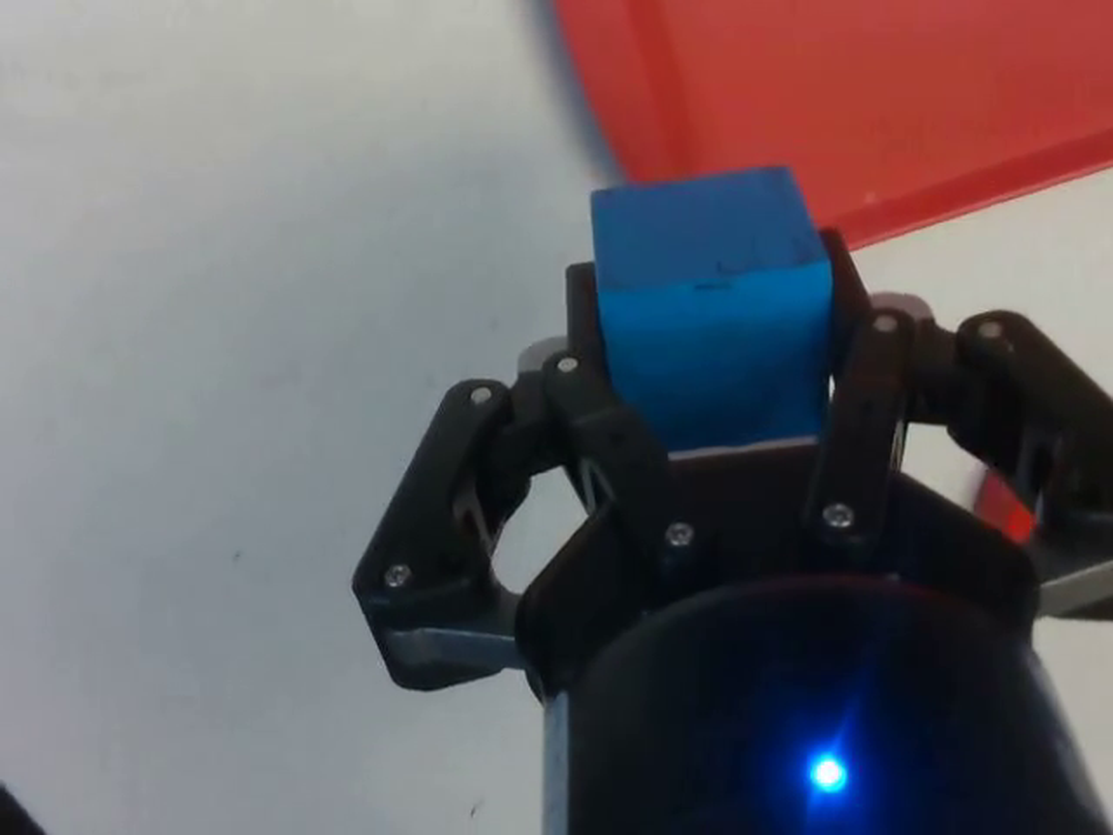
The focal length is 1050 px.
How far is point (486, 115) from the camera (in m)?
0.388
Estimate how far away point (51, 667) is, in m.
0.530
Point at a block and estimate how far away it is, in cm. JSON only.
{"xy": [710, 301], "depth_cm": 18.7}
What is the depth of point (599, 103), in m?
0.366
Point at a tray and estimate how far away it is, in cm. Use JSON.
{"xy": [833, 87], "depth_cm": 38.7}
